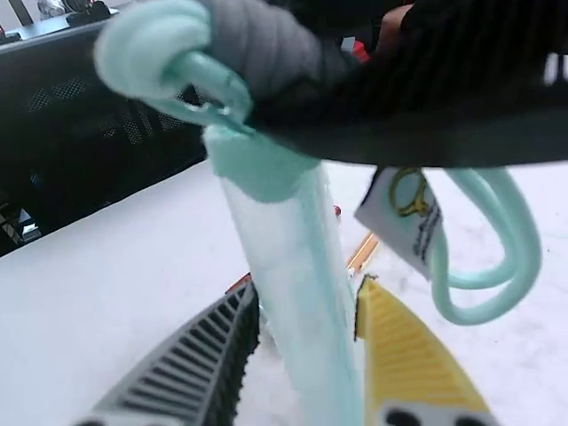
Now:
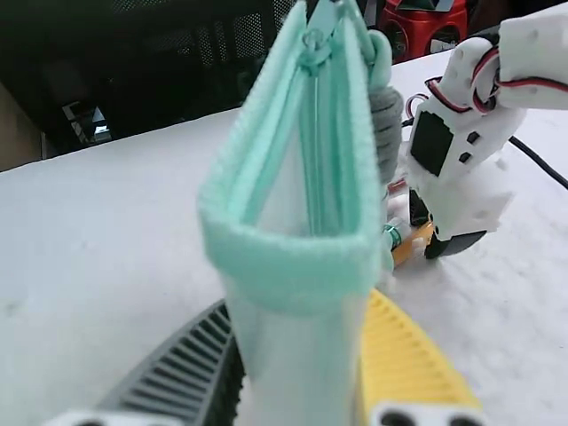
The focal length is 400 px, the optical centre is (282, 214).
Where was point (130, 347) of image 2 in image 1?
out of view
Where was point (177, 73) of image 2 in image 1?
[106, 156]
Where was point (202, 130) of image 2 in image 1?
[136, 206]
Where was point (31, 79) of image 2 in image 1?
out of view
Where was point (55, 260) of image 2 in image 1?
out of view
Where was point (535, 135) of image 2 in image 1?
hidden
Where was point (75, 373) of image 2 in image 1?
out of view
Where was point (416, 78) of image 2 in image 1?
hidden
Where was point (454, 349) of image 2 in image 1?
hidden
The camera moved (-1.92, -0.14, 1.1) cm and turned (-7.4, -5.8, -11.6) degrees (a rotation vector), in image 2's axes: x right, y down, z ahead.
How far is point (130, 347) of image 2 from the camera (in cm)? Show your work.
In image 1: out of view, so can't triangulate
Depth ≈ 28.9 cm
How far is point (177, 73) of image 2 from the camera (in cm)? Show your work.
In image 1: (106, 156)
Lens distortion: small
Corrected for the turn = (106, 156) rotated by (7.4, 5.8, 11.6) degrees = (168, 75)
Shift in x = 168 − 177 = -9 px, too small to triangulate
Depth ≈ 64.8 cm
